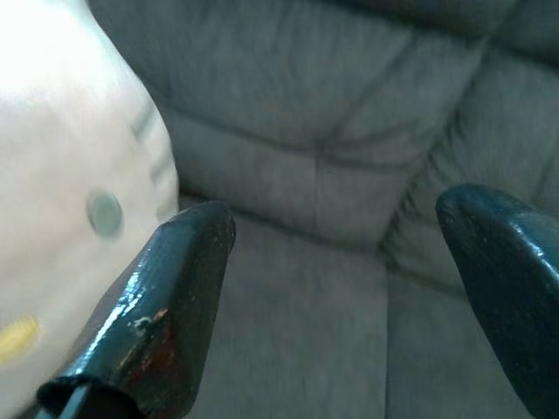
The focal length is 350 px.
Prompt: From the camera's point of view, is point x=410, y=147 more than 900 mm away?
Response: No

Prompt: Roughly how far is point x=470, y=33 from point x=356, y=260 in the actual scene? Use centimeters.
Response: About 33.0 cm, straight-line.

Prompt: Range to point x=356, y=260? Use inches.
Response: Close to 20.8 in.

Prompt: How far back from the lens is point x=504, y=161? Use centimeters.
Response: Its depth is about 44.8 cm.

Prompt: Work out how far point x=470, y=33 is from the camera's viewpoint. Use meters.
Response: 0.423 m or so.

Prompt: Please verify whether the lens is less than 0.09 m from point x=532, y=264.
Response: Yes

